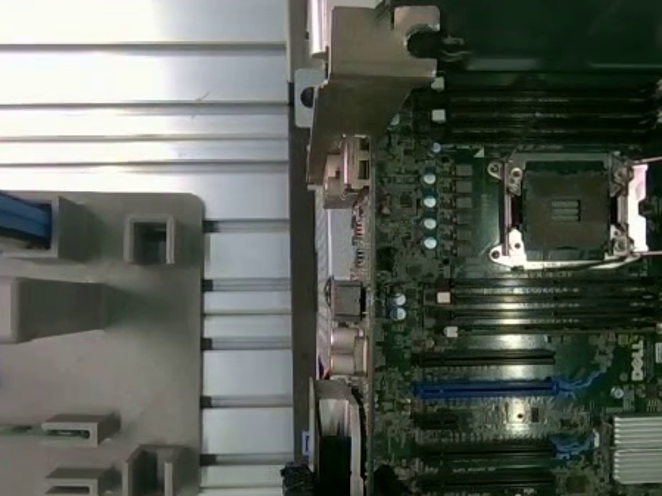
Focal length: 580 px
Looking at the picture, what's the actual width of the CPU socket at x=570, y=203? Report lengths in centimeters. The CPU socket at x=570, y=203: about 8.8 cm.
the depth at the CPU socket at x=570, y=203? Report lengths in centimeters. It's about 37.7 cm away.
